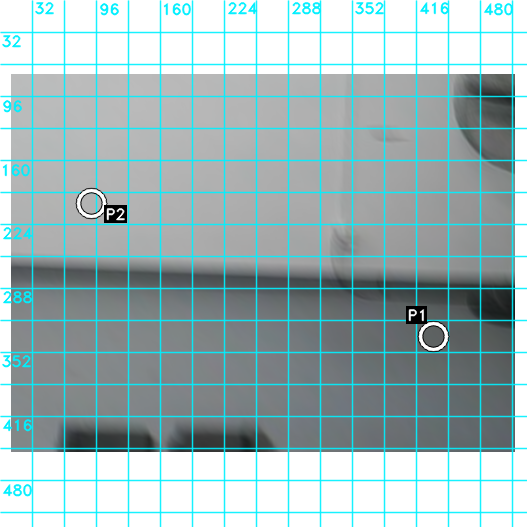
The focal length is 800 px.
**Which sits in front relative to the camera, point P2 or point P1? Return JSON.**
{"estimate": "point P1"}

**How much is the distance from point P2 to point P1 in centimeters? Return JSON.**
{"estimate_cm": 195}

